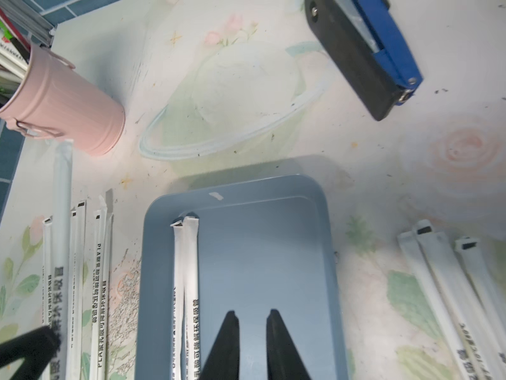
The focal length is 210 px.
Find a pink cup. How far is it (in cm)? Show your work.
Location: (55, 107)
Edge pixels: (44, 138), (83, 78)
Apparent size = √((83 - 44)² + (138 - 78)²) = 72 px
Physical size ≈ 8.7 cm
Distance = focal length × physical size / apparent size = 210 × 8.7 / 72 = 25.4 cm
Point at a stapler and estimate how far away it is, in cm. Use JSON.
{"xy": [354, 28], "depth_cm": 20.4}
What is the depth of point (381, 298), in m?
0.183
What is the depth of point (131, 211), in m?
0.295
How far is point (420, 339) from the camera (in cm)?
17.0
